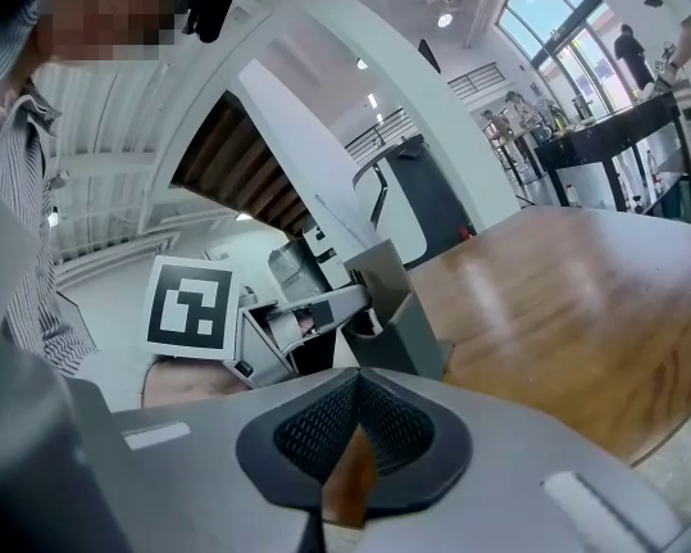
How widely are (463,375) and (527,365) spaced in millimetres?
65

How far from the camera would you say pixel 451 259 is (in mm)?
465

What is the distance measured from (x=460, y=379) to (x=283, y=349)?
0.18m

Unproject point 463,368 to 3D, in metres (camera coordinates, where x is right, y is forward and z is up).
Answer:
(0.126, 0.179, -0.102)

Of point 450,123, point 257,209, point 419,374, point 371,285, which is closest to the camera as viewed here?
point 419,374

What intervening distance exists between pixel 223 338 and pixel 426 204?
1360 millimetres

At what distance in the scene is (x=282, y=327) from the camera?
14.2 centimetres

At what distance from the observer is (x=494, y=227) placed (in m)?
0.47

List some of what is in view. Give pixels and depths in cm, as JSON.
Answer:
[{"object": "holder", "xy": [399, 323], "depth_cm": 16.2}]

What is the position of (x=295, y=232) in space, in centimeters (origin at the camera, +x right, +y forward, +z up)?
(-87.9, 329.9, 75.5)

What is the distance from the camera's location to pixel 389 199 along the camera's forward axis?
1.28 m

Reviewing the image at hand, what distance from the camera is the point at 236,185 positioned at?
2.16 metres

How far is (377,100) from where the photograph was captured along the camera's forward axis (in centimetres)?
492.4

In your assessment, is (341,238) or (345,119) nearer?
(341,238)

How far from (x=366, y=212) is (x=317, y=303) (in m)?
1.42

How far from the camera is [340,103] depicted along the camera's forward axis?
15.805 feet

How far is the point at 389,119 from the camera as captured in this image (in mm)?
5047

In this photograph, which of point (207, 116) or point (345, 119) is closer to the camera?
point (207, 116)
